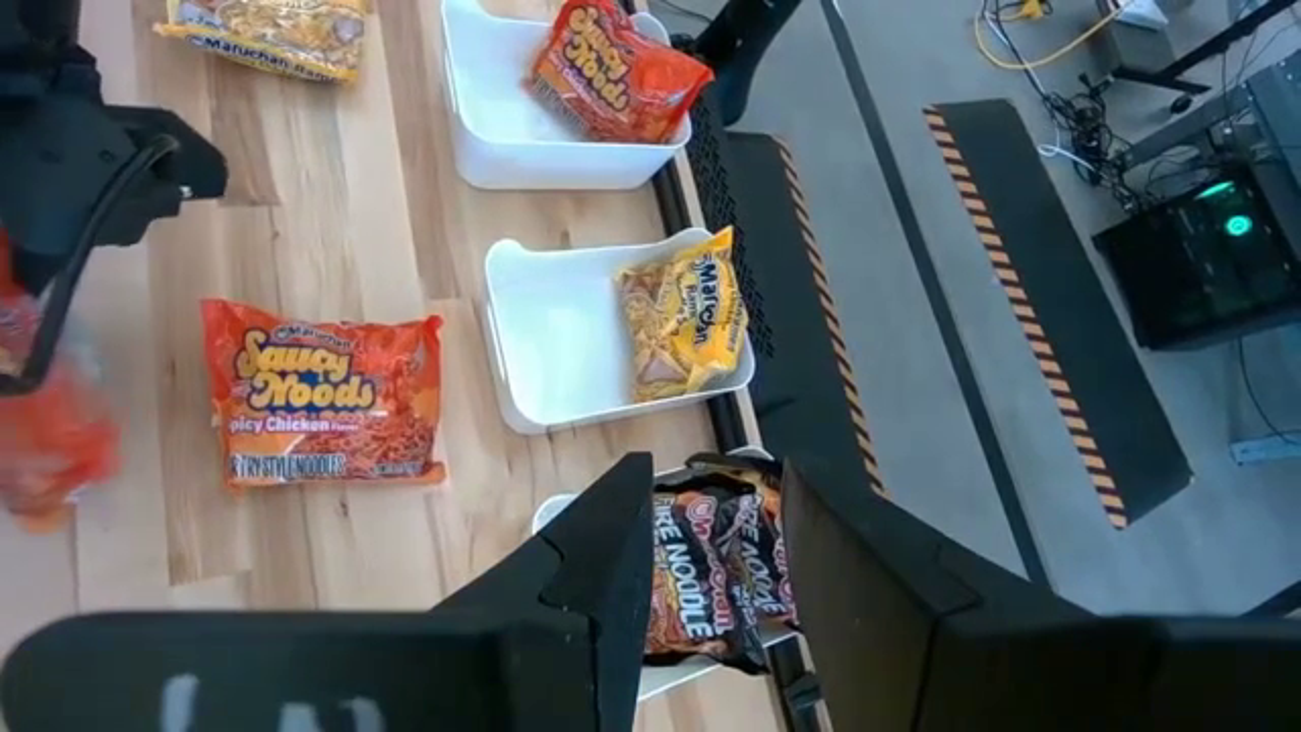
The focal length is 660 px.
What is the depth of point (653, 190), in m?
0.64
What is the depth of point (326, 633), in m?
0.03
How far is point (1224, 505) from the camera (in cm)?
219.9
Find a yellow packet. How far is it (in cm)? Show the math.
Location: (679, 293)
Edge pixels: (673, 256), (697, 390)
Size in pixels = √((697 - 673)² + (390 - 256)²) = 136 px
True size ≈ 11.2 cm
Depth = focal length · true size / size in pixels = 660 · 11.2 / 136 = 54.4 cm
